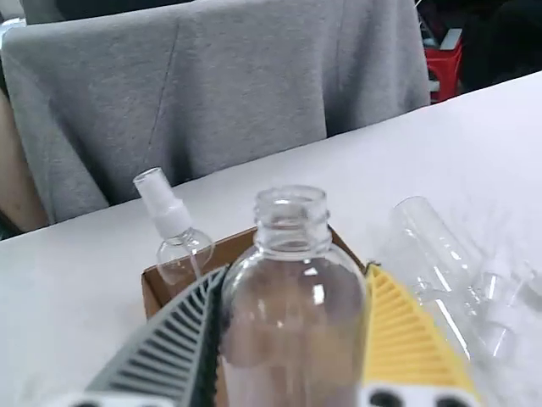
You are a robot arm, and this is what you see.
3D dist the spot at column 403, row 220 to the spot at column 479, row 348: 5.6 inches
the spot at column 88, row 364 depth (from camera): 13.3 inches
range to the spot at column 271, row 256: 4.0 inches
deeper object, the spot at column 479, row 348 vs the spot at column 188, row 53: the spot at column 188, row 53
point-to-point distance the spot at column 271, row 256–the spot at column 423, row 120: 19.4 inches
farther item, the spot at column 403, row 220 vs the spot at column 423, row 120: the spot at column 423, row 120
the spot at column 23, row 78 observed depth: 17.1 inches
